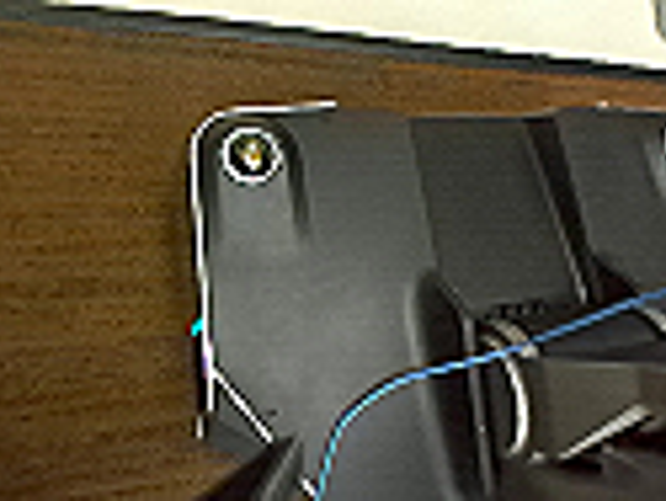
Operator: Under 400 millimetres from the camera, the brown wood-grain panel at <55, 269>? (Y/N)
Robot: N
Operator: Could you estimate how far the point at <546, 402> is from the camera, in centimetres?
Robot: The depth is 35.6 centimetres.
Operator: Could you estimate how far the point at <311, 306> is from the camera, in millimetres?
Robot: It's 446 millimetres away.
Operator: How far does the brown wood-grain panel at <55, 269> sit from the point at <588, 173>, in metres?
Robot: Estimated: 0.690 metres.
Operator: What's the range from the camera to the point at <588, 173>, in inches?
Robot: About 21.6 inches from the camera.
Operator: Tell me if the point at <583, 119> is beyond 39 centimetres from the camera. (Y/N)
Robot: Y
